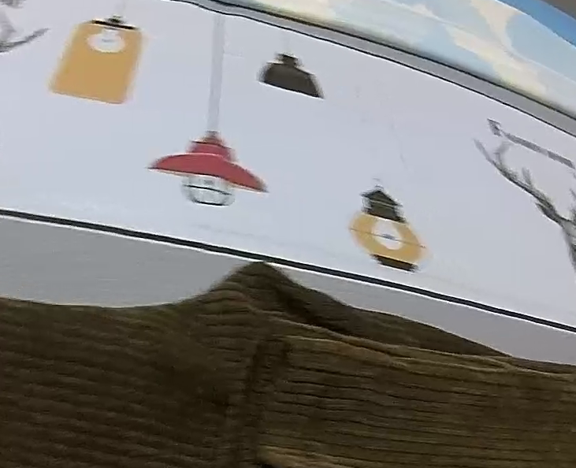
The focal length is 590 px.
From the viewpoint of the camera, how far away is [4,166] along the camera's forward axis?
34.3 cm

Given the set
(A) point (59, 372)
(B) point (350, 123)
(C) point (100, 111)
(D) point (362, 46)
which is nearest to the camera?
(A) point (59, 372)

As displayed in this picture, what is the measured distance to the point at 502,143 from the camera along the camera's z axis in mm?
593

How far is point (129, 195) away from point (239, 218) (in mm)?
73

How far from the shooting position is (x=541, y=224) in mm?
520

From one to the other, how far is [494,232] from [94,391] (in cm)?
36.3

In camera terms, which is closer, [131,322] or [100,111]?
[131,322]

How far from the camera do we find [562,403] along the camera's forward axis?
31.8 cm

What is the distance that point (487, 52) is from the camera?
0.73m

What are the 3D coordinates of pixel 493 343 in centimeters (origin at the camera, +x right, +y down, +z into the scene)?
(14.7, 7.3, 39.4)

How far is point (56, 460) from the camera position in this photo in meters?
0.22

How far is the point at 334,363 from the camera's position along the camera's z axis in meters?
0.27

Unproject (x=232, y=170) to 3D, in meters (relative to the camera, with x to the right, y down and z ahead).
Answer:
(-0.039, -0.045, 0.411)

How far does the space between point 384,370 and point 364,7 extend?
0.52m

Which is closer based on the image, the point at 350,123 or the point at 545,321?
the point at 545,321

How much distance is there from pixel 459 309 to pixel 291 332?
17.7 cm

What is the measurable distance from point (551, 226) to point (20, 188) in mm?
458

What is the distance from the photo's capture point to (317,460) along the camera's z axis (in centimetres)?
26.0

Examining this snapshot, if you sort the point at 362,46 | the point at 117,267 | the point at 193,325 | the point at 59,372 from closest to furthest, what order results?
the point at 59,372
the point at 193,325
the point at 117,267
the point at 362,46

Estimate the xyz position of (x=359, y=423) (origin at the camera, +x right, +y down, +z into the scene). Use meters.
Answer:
(0.036, 0.091, 0.273)

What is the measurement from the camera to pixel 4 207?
12.73 inches

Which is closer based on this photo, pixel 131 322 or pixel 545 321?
pixel 131 322

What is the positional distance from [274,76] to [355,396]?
32.5cm
